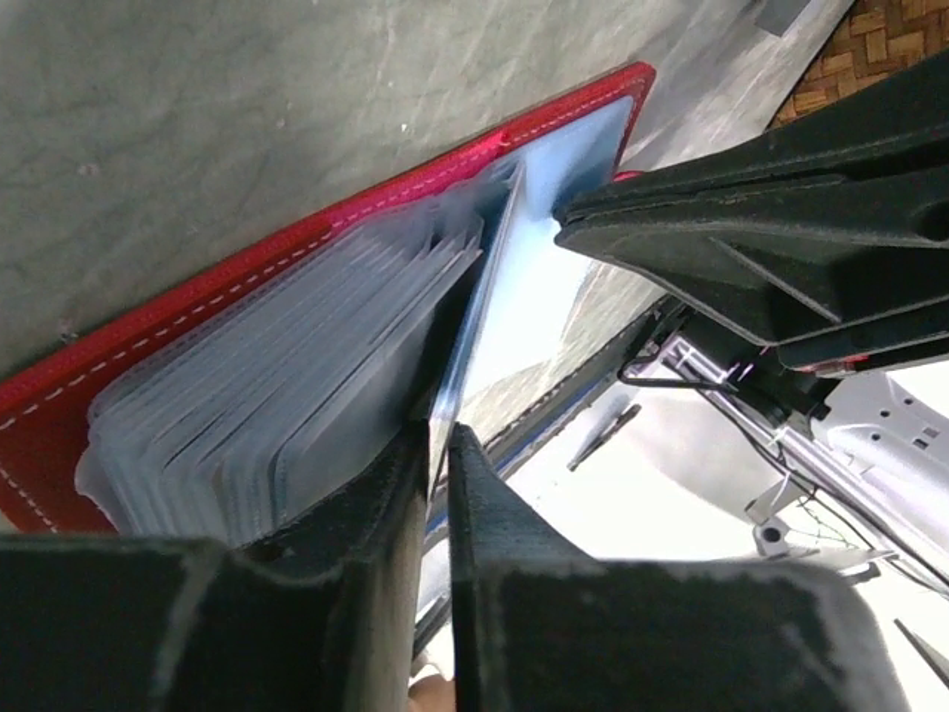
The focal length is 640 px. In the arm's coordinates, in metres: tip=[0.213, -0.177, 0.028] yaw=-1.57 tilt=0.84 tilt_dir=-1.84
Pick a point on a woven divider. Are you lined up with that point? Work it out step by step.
Woven divider: at (894, 30)
Going straight down, the gripper lands at: (364, 370)
Gap right in the picture ≈ 0.283 m
Gap up in the picture ≈ -0.039 m (as if seen from straight overhead; perspective puts the point's pixel above the landing spot)
Picture right, in the arm's axes = (cos(yaw), sin(yaw)) = (cos(-1.57), sin(-1.57)) = (0.001, -1.000)
Picture up, in the arm's axes = (-sin(yaw), cos(yaw)) = (1.000, 0.001)
Move = gap right × picture right + gap up × picture up = 0.283 × (0.001, -1.000) + (-0.039) × (1.000, 0.001) = (-0.039, -0.283) m
New position = tip + move = (0.213, -0.177) + (-0.039, -0.283) = (0.174, -0.460) m
Distance to move = √((-0.039)² + (-0.283)²) = 0.286 m
Lined up (within 0.02 m)? 0.286 ≥ 0.02, so no
